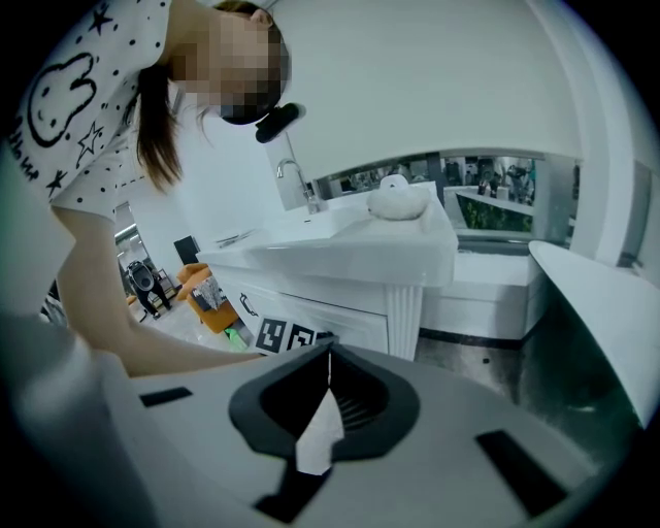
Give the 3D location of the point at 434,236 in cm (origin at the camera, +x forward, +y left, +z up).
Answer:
(12.3, -8.9, 2.5)

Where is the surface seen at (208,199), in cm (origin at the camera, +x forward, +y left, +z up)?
(133.2, 133.2, 69.9)

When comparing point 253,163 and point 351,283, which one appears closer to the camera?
point 351,283

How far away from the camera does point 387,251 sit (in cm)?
14.3

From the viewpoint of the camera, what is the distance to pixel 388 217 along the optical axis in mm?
303

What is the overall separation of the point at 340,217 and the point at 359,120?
1.644 ft

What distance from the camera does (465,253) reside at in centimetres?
68.7

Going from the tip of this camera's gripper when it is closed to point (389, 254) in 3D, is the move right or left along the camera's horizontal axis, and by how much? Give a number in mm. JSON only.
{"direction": "right", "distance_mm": 60}

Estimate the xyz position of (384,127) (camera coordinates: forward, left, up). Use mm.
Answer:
(538, -223, 608)

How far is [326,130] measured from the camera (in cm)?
66.0

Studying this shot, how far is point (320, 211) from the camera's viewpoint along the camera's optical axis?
68.3cm

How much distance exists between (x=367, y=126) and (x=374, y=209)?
0.559 metres

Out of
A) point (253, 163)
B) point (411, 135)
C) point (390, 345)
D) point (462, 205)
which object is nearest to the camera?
point (390, 345)

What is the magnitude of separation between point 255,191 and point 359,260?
103.0 centimetres

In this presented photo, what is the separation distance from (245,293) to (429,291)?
2.595 feet

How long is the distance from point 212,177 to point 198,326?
1.543 m

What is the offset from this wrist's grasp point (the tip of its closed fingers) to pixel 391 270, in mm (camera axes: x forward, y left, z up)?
(43, -64, 47)

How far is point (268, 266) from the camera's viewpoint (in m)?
0.279

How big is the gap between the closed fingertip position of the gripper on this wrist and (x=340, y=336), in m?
0.266

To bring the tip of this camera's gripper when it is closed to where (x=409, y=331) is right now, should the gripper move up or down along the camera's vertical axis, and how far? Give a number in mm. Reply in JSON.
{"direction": "down", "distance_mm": 56}

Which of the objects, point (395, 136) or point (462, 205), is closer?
point (395, 136)

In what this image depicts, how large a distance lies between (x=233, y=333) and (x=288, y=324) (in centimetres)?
104.4

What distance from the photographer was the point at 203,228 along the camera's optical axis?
1822 mm

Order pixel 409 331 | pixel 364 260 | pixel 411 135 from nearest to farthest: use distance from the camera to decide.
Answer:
pixel 364 260
pixel 409 331
pixel 411 135

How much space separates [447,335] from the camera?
696 mm

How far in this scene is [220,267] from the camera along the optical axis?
599mm

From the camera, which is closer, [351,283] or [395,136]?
[351,283]
